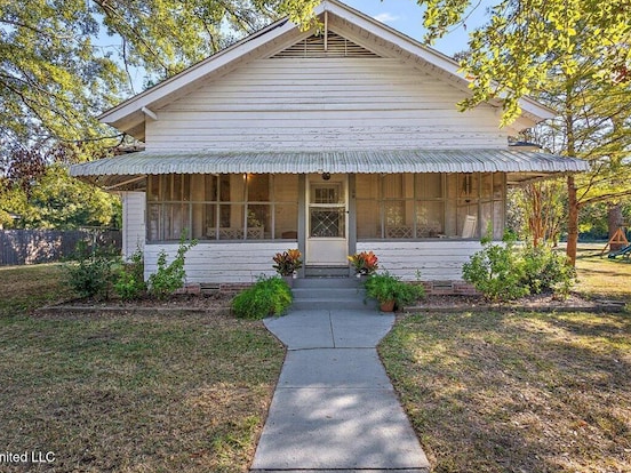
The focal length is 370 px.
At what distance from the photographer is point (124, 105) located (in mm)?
8612

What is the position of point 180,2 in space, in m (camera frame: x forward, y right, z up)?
(11.52, -4.22, 7.29)

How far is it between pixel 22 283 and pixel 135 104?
754cm

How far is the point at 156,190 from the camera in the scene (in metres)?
9.13

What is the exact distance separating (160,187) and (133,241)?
7952 millimetres

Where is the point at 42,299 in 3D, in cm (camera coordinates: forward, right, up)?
(885, -647, -151)

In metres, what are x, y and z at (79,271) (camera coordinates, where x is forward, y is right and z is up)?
(7.93, -5.03, -0.74)

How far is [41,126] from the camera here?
11788 mm

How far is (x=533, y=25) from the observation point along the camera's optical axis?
5.66 m

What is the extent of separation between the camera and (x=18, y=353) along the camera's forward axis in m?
5.13

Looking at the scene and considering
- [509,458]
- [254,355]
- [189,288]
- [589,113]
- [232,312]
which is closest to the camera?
[509,458]

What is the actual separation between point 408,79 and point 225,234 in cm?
598

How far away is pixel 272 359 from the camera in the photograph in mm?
4816

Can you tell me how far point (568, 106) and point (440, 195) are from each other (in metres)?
6.60

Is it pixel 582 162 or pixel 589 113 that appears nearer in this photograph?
pixel 582 162

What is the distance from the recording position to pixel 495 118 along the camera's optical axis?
8894 millimetres

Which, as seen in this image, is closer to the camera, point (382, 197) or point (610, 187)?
point (382, 197)

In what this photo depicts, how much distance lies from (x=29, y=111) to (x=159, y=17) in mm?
5249

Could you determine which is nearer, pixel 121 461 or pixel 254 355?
pixel 121 461

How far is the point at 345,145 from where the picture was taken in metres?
9.06

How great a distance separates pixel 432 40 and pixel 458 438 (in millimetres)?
6165

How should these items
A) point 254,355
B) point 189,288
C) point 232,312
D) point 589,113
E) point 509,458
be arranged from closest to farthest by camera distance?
point 509,458 < point 254,355 < point 232,312 < point 189,288 < point 589,113

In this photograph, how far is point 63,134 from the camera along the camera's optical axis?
12.0m
